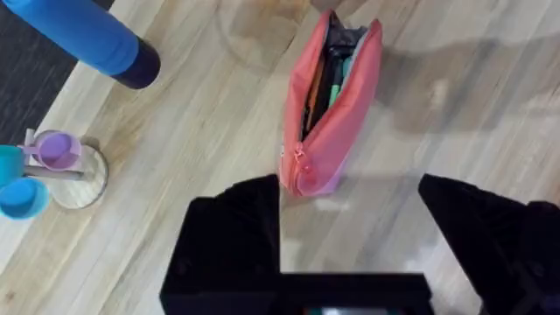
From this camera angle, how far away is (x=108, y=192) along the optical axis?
49.2 centimetres

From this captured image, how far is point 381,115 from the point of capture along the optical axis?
430mm

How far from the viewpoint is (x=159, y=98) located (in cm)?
49.8

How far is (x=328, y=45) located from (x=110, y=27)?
0.276m

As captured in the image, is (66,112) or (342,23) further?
(66,112)

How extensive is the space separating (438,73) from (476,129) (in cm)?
8.7

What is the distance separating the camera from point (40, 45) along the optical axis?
63.05 inches

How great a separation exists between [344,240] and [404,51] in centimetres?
26.9

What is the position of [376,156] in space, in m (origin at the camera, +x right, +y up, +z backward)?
(0.132, 0.006, -0.424)

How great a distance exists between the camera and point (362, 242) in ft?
1.351

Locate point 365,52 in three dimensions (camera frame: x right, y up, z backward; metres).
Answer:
(0.099, 0.122, -0.361)

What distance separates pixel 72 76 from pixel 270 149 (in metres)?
0.368

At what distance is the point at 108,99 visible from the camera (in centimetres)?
51.5

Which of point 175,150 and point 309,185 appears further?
point 175,150

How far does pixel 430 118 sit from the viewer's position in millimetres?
417

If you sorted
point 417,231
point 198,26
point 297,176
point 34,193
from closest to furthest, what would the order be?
point 297,176 < point 417,231 < point 34,193 < point 198,26

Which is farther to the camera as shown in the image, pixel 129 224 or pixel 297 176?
pixel 129 224

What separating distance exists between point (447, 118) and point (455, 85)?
0.150 ft

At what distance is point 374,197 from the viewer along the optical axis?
417 millimetres

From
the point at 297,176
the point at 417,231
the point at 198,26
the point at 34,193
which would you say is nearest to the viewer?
the point at 297,176

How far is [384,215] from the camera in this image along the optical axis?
1.349ft

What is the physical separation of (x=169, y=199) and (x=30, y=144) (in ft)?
0.617

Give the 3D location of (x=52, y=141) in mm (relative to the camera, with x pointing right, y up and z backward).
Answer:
(-311, 27, -441)
